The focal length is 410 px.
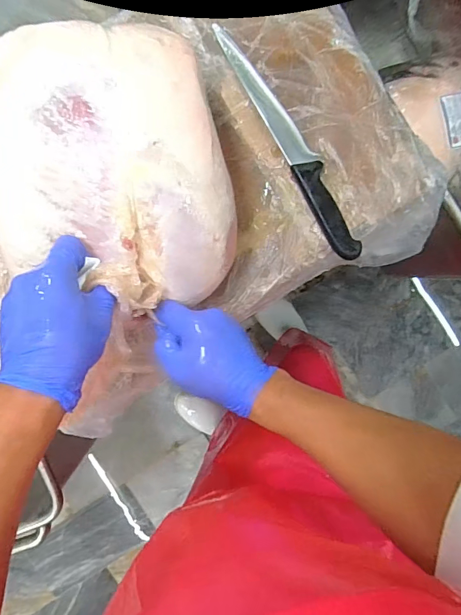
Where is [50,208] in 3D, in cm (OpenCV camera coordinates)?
(-16.0, -8.9, 36.8)

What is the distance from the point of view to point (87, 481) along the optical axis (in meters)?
1.302

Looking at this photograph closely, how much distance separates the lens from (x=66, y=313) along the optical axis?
1.059ft

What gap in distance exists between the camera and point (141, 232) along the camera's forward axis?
1.275 ft

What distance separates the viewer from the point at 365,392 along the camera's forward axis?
127.2cm

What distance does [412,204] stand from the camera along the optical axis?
51.8 cm

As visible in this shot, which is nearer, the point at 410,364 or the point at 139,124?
the point at 139,124

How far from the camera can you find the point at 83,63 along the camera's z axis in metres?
0.361

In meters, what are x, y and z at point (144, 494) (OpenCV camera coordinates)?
(-0.275, 0.599, 1.318)

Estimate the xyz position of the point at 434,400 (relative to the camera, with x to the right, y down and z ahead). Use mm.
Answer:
(627, 287, 1268)

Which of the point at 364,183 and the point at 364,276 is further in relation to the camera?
the point at 364,276

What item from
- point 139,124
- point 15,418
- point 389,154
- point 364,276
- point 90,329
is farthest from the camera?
point 364,276

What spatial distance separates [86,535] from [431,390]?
46.08 inches

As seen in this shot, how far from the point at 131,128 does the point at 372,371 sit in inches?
43.69

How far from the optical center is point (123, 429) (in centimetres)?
129.5

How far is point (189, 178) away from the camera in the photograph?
378mm

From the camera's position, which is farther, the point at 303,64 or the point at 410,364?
the point at 410,364

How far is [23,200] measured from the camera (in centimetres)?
37.3

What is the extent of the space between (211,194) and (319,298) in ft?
3.080

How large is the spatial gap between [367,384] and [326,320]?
0.233 meters

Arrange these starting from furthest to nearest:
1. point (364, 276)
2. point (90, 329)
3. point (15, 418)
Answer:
point (364, 276)
point (90, 329)
point (15, 418)

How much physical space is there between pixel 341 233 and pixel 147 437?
101.6 cm

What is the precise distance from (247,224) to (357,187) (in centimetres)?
14.6
